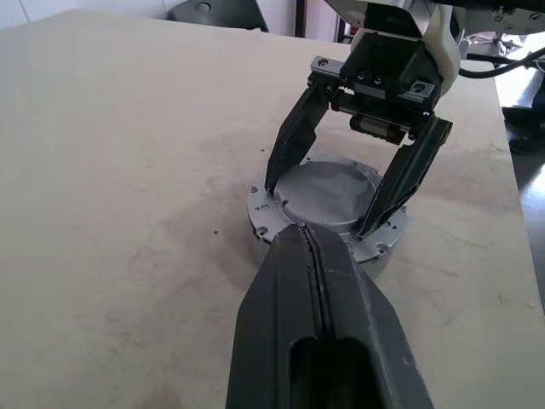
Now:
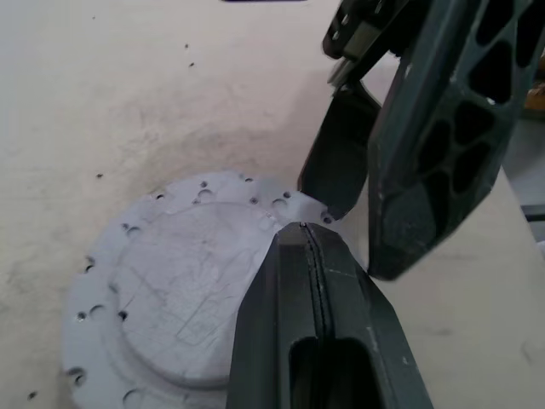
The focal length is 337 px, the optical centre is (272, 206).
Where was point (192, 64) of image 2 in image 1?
hidden
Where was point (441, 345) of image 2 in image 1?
[444, 287]
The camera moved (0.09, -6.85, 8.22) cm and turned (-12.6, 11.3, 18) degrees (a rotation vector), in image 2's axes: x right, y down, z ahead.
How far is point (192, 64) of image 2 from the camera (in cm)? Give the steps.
Same point in image 1: hidden, so can't triangulate
Estimated depth ≈ 21.7 cm
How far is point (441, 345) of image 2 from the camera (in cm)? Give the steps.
Same point in image 1: (444, 287)
Lens distortion: small
Corrected for the turn = (444, 287) rotated by (12.6, -11.3, -18) degrees = (370, 167)
Disparity in y = 167 - 345 = -178 px
Pixels from centre = 167 - 206 = -39 px
Depth = (focal length * move down - pixels from centre * move ahead) / disparity = (337 * (-6.85) - (-39) * 8.22) / (-178) = (-2308.45 - (-320.58)) / (-178) = -1987.87 / (-178) = 11.2 cm
